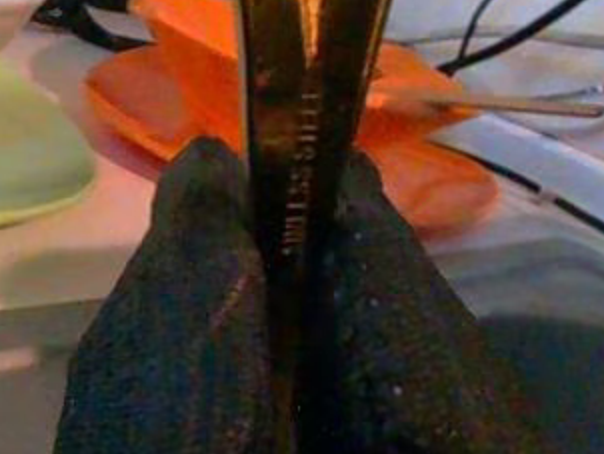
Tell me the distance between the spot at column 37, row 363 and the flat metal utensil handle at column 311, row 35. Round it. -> Around 0.16 meters
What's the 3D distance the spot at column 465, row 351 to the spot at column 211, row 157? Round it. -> Around 0.03 meters
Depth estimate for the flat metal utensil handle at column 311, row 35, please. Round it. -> Around 0.07 meters
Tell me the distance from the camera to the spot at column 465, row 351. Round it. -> Around 0.07 meters
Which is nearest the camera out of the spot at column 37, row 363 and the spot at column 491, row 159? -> The spot at column 37, row 363
